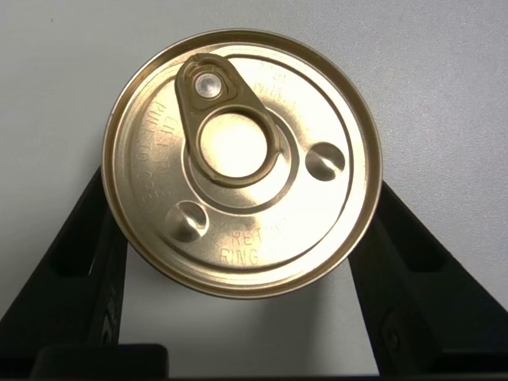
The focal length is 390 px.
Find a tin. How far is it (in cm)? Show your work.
Position in the image: (241, 162)
Opposite edges: (102, 163), (381, 163)
Span in pixels = 381 - 102 = 279 px
Actual span ≈ 6.8 cm
Distance = focal length × actual span / span in pixels = 390 × 6.8 / 279 = 9.5 cm
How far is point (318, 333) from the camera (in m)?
0.126
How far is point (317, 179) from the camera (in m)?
0.093
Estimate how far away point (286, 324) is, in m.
0.127
